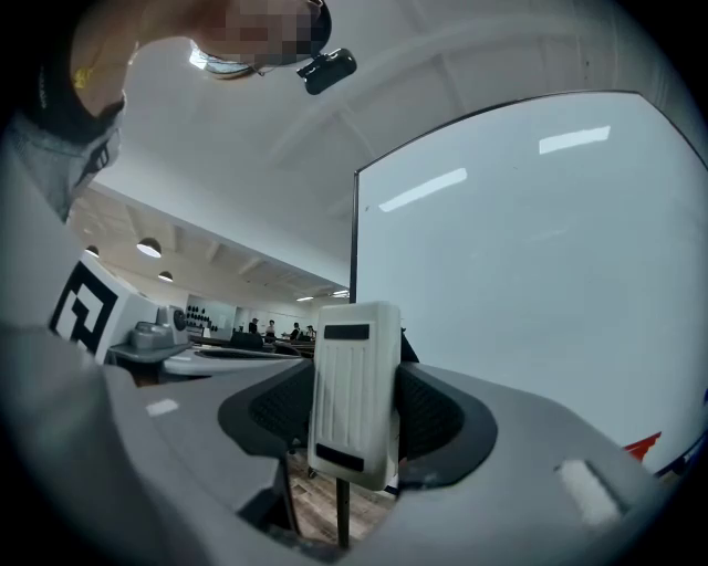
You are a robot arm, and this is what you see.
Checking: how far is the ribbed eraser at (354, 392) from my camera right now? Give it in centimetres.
Roughly 8 cm from the viewpoint.
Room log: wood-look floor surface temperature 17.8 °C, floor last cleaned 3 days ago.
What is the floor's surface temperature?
17.8 °C
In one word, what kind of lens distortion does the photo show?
Fisheye
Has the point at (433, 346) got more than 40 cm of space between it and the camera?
no
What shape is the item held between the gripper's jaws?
It is a rectangular block with rounded corners.
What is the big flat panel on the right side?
A whiteboard
